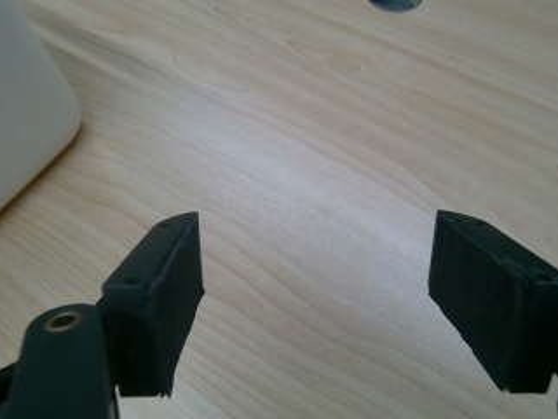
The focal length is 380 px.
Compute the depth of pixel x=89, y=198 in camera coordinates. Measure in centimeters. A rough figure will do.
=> approx. 25 centimeters
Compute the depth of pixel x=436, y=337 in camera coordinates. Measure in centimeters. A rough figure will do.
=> approx. 20 centimeters
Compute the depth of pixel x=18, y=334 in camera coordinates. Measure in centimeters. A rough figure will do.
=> approx. 21 centimeters
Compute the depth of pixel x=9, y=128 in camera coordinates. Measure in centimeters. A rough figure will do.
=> approx. 21 centimeters
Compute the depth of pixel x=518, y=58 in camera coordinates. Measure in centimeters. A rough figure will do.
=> approx. 30 centimeters
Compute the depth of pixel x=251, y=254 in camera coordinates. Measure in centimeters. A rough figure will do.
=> approx. 23 centimeters
